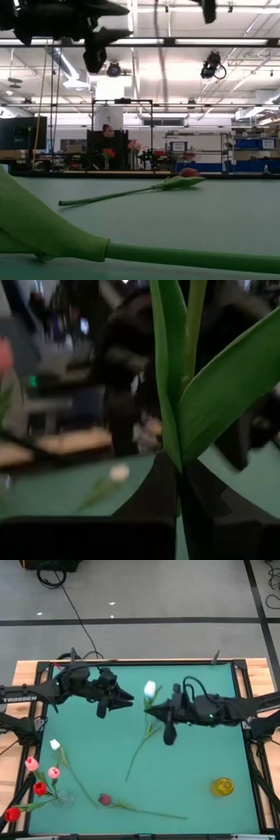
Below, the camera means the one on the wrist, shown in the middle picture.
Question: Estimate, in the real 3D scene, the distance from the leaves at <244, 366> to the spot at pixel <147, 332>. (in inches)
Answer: 4.2

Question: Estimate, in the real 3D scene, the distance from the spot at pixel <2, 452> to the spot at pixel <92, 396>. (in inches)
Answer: 28.0

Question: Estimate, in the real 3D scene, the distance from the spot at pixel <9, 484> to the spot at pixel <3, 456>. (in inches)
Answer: 9.3

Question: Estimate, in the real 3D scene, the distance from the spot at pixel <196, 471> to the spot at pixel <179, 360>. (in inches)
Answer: 1.8

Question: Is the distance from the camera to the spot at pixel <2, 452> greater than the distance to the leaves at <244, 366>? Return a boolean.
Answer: True

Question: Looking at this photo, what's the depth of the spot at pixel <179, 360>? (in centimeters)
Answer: 10.3

